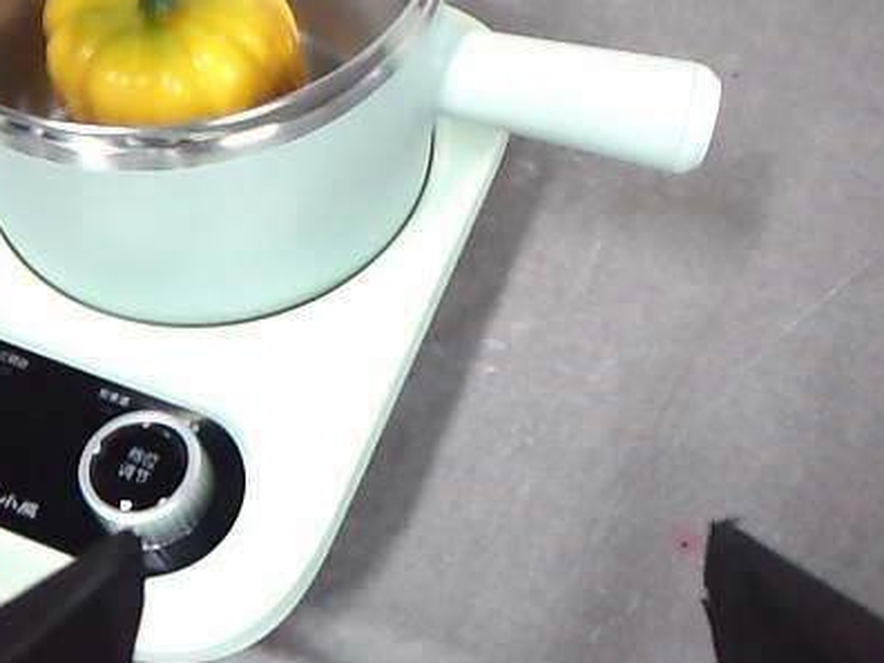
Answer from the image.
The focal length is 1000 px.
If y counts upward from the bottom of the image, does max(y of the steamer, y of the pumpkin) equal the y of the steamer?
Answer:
no
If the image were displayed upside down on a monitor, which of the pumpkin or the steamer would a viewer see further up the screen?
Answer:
the steamer
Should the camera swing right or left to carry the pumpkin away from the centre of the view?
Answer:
right
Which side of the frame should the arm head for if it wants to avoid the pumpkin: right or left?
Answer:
right
